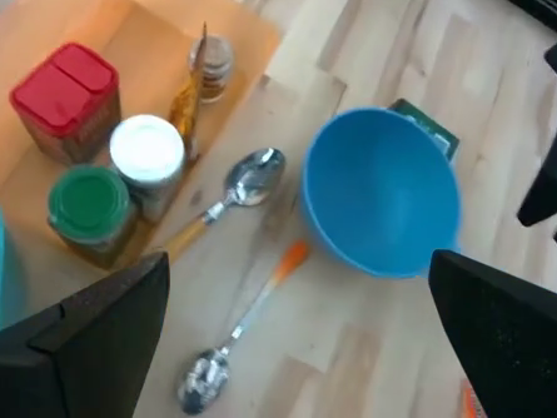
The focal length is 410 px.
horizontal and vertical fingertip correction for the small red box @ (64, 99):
14.5 centimeters left, 2.4 centimeters up
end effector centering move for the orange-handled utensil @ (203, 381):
5.6 centimeters left, 17.8 centimeters down
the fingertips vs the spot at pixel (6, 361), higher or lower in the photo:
higher
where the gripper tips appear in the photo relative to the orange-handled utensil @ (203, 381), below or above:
above
